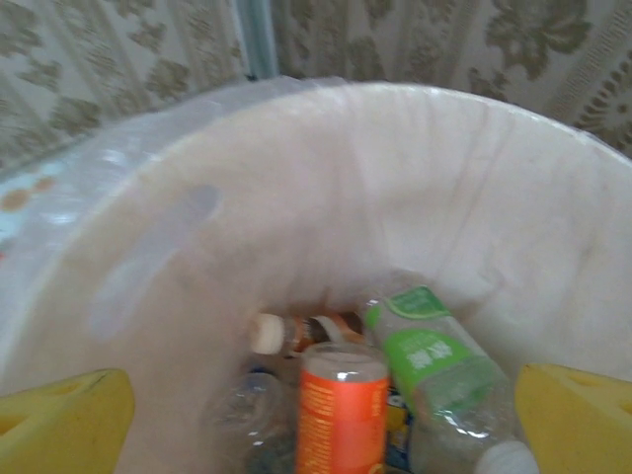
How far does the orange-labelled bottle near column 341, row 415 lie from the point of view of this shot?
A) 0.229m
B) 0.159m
A) 0.229m
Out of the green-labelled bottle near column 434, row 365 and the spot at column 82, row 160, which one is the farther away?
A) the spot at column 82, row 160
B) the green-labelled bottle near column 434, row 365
B) the green-labelled bottle near column 434, row 365
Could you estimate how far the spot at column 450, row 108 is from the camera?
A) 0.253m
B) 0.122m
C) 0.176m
C) 0.176m
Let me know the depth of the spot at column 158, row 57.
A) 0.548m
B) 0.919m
A) 0.548m
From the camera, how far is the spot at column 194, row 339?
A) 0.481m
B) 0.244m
B) 0.244m
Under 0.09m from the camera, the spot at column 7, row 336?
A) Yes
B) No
B) No
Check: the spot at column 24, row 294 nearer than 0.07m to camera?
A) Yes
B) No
B) No
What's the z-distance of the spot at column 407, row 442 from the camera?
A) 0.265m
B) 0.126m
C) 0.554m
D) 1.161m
A) 0.265m
